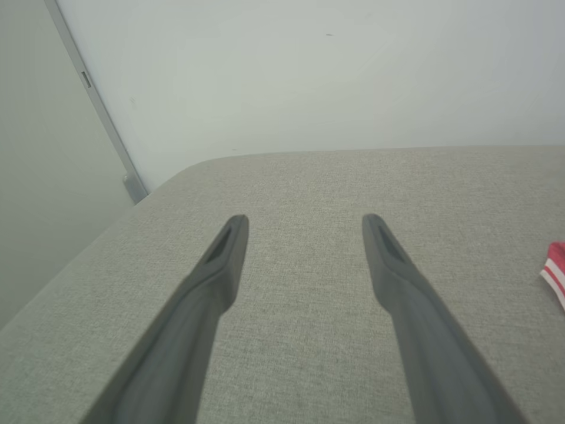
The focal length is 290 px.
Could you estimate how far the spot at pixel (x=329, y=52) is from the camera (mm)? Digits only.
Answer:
555
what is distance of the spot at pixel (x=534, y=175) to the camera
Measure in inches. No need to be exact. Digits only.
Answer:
12
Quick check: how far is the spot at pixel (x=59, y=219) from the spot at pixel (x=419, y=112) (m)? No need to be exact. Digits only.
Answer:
0.86
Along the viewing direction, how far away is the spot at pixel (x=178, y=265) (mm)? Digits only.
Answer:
301
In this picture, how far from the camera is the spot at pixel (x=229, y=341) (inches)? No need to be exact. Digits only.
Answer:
9
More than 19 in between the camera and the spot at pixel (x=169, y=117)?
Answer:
yes
